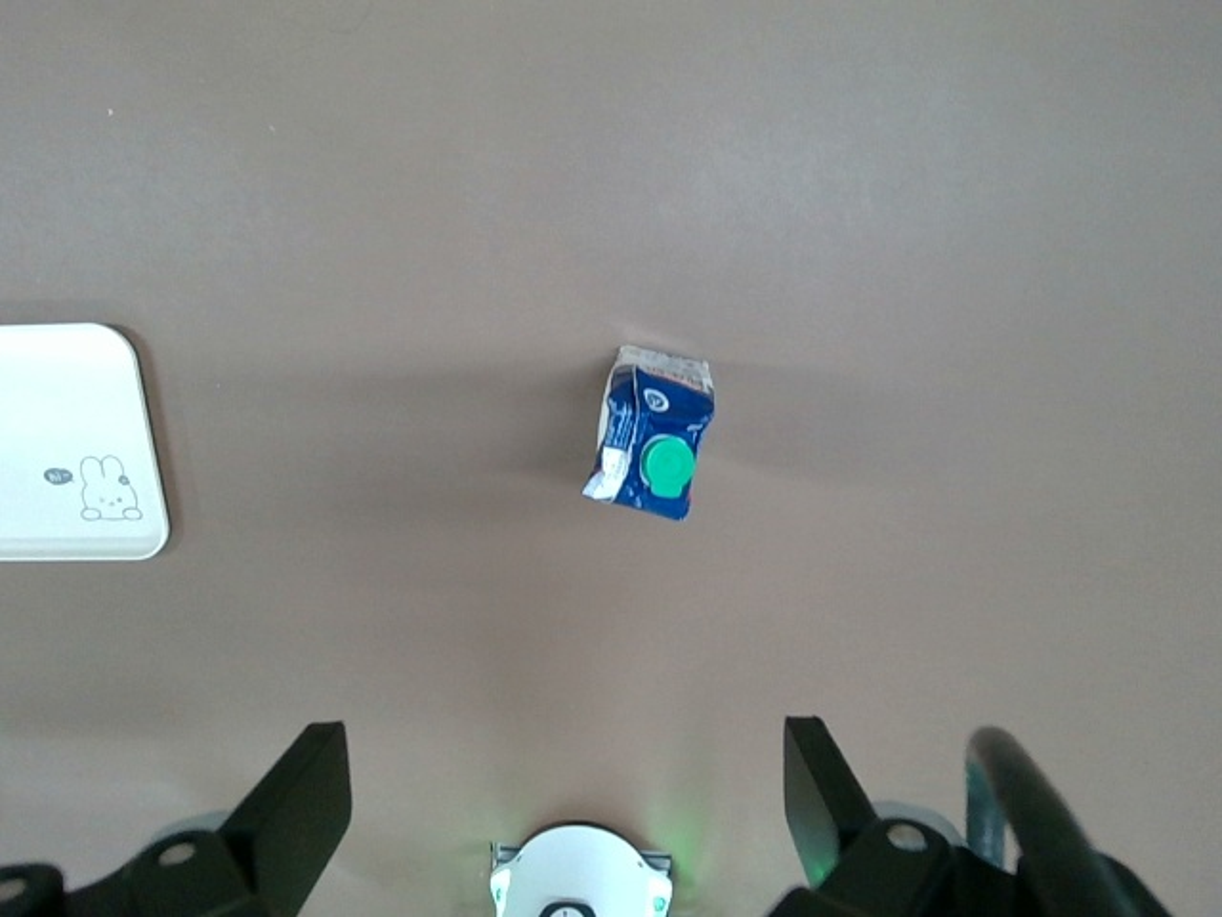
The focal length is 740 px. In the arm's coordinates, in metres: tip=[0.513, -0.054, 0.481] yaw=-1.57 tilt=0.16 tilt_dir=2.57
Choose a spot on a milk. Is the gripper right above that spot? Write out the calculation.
Milk: pixel (653, 436)
Where the gripper would land: (635, 440)
Gap right in the image ≈ 0.011 m
Gap up in the image ≈ 0.002 m
Image right, in the arm's axes = (cos(yaw), sin(yaw)) = (cos(-1.57), sin(-1.57)) = (0.001, -1.000)
Image up, in the arm's axes = (-sin(yaw), cos(yaw)) = (1.000, 0.001)
Move = gap right · image right + gap up · image up = 0.011 · (0.001, -1.000) + 0.002 · (1.000, 0.001) = (0.002, -0.011) m
Target = tip + move = (0.513, -0.054) + (0.002, -0.011) = (0.515, -0.065) m
Length of the move = √(0.002² + (-0.011)²) = 0.011 m
Lined up (within 0.02 m)? 0.011 < 0.02, so yes
